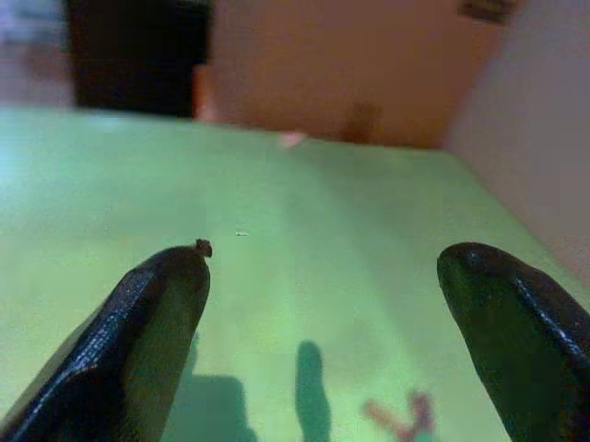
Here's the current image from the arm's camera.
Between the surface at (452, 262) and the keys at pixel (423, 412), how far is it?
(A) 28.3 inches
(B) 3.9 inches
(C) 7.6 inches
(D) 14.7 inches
C

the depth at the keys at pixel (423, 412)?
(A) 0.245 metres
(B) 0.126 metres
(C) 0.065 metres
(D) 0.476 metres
A

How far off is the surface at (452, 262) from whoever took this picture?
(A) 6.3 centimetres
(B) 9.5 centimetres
B

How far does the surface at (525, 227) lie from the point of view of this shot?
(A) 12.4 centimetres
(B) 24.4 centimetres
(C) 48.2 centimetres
C

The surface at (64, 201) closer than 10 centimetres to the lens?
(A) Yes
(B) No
B

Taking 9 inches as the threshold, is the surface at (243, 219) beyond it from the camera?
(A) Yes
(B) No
A

